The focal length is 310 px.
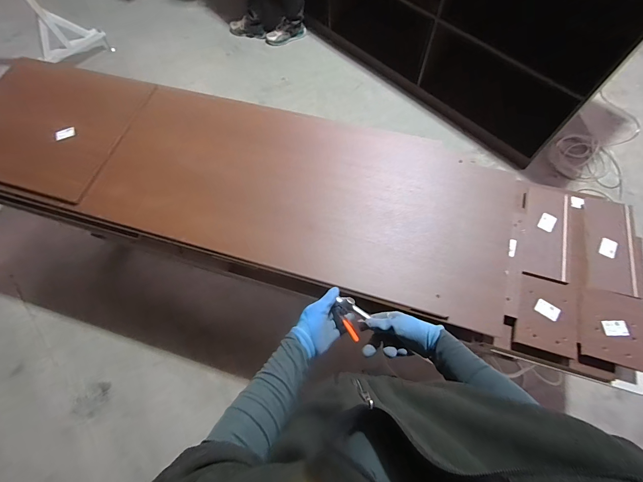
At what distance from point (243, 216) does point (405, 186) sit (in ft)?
1.86

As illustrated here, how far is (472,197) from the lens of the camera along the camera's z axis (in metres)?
1.04

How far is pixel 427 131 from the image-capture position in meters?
1.82

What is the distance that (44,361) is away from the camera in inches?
58.43

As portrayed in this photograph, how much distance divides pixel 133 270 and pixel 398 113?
6.011 ft

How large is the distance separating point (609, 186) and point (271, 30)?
2.47m

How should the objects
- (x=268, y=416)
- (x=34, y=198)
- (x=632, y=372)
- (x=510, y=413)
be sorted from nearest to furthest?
(x=510, y=413) → (x=268, y=416) → (x=632, y=372) → (x=34, y=198)

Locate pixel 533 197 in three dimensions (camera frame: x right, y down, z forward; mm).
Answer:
(735, -151, 1085)

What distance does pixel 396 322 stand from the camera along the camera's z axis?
22.81 inches

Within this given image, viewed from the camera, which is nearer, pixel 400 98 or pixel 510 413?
pixel 510 413

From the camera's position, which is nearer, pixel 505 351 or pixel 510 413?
pixel 510 413

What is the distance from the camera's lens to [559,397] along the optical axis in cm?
134.0

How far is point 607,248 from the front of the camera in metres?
1.02

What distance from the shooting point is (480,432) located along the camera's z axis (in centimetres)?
27.9

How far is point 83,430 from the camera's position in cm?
136.7

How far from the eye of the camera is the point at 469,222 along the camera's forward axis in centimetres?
102.0

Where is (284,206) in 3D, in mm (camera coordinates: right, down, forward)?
(-127, -120, 1086)

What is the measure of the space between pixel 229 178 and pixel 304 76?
4.827 ft

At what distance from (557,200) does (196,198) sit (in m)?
1.28

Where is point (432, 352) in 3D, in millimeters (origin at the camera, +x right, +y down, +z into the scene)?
(194, 195, 548)

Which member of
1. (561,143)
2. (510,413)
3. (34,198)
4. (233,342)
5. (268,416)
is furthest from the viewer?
(561,143)

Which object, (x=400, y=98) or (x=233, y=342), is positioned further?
(x=400, y=98)

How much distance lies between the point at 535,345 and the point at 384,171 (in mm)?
700
